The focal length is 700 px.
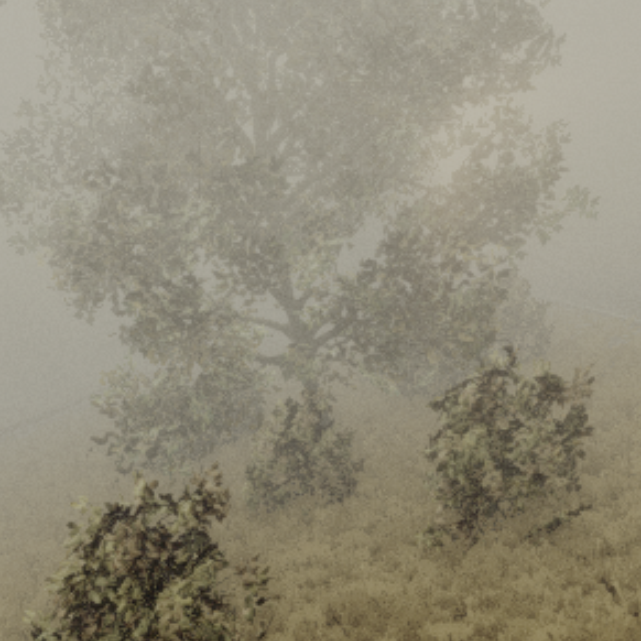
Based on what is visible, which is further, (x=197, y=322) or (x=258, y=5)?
(x=258, y=5)

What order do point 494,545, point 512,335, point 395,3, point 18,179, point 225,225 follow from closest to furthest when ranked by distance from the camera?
point 494,545 → point 225,225 → point 395,3 → point 18,179 → point 512,335

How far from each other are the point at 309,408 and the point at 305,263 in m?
3.39

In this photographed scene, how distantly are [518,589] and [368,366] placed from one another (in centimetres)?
914

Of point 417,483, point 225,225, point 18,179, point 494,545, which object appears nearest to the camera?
point 494,545

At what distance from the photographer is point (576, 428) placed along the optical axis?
38.5 ft

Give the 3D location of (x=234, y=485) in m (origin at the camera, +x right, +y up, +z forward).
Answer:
(-2.37, -4.57, 18.69)

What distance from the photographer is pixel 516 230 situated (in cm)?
2274

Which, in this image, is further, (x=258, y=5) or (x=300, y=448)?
(x=258, y=5)

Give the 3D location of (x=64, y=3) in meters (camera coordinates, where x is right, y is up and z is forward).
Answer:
(-6.07, 7.19, 18.10)

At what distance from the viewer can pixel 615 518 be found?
11.9 m

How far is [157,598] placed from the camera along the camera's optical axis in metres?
7.45

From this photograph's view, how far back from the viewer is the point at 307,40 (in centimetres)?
1983

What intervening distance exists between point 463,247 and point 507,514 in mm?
6791

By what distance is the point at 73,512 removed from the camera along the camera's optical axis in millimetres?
20022

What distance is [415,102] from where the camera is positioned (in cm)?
2117

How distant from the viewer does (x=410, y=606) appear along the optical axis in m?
9.82

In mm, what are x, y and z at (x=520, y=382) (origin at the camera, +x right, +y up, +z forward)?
(3359, -1134, 12129)

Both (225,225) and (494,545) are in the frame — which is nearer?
(494,545)

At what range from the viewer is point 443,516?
12.9 meters

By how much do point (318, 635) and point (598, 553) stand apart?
14.7 ft

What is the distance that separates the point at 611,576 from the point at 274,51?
1557cm
